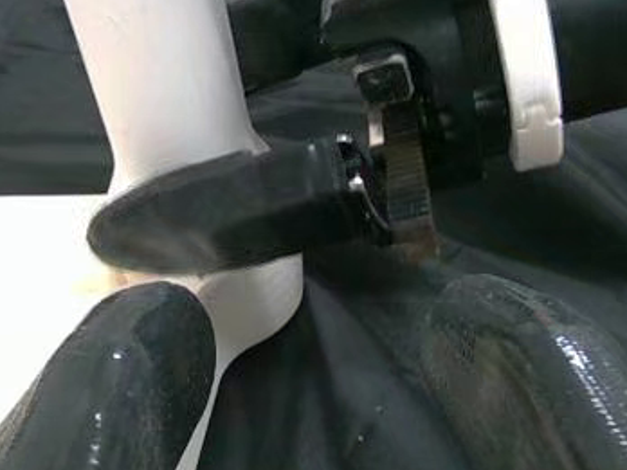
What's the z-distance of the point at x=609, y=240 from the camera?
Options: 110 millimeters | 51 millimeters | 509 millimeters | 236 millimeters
236 millimeters
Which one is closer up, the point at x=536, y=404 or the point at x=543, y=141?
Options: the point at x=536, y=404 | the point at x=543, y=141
the point at x=536, y=404
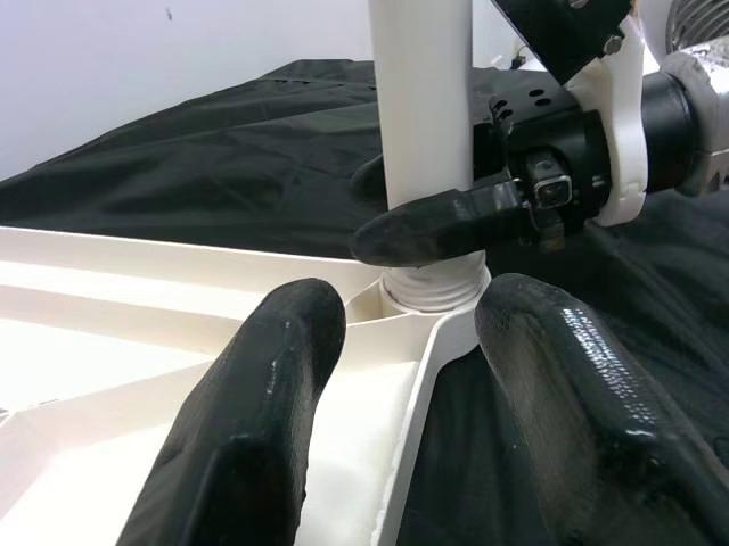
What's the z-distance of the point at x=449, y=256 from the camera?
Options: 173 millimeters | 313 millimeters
173 millimeters
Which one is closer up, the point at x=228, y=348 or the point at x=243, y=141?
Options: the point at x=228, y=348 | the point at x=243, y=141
the point at x=228, y=348
